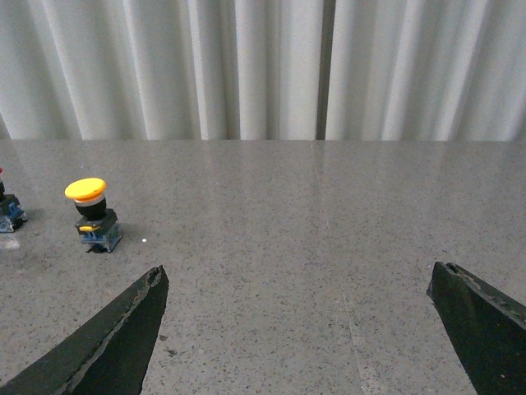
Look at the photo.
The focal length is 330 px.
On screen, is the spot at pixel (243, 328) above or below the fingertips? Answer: below
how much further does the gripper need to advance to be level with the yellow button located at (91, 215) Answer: 21.0 cm
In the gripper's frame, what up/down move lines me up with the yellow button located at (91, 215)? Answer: down by 11.3 cm
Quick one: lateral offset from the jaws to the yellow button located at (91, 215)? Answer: left by 18.8 cm
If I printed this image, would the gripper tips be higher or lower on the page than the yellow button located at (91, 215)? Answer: lower
